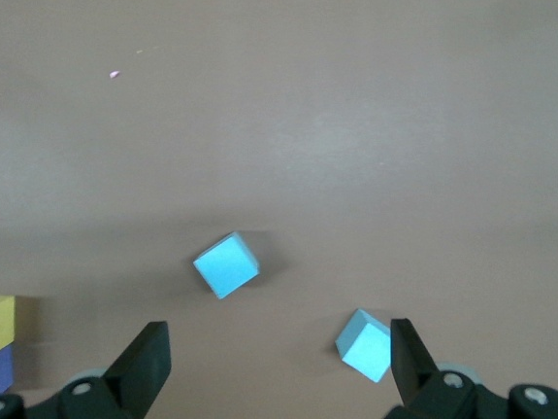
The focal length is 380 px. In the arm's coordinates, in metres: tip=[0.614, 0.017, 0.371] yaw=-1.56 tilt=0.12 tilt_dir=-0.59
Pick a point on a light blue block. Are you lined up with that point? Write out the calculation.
Light blue block: pixel (227, 265)
Spot straight below the gripper: (279, 224)
Offset right in the image ≈ -0.065 m
Offset up in the image ≈ -0.044 m
Image right, in the arm's axes = (cos(yaw), sin(yaw)) = (cos(-1.56), sin(-1.56)) = (0.011, -1.000)
Image up, in the arm's axes = (-sin(yaw), cos(yaw)) = (1.000, 0.011)
Move = offset right · image right + offset up · image up = -0.065 · (0.011, -1.000) + (-0.044) · (1.000, 0.011) = (-0.045, 0.065) m
Goal = tip + move = (0.614, 0.017) + (-0.045, 0.065) = (0.569, 0.082) m
Length of the move = √((-0.045)² + 0.065²) = 0.079 m
Lined up (within 0.02 m)? 0.079 ≥ 0.02, so no
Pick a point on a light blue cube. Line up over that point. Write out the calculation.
Light blue cube: pixel (363, 343)
Spot straight below the gripper: (279, 224)
Offset right in the image ≈ 0.109 m
Offset up in the image ≈ -0.155 m
Image right, in the arm's axes = (cos(yaw), sin(yaw)) = (cos(-1.56), sin(-1.56)) = (0.011, -1.000)
Image up, in the arm's axes = (-sin(yaw), cos(yaw)) = (1.000, 0.011)
Move = offset right · image right + offset up · image up = 0.109 · (0.011, -1.000) + (-0.155) · (1.000, 0.011) = (-0.154, -0.111) m
Goal = tip + move = (0.614, 0.017) + (-0.154, -0.111) = (0.460, -0.094) m
Length of the move = √((-0.154)² + (-0.111)²) = 0.190 m
Lined up before moving (within 0.02 m)? 0.190 ≥ 0.02, so no
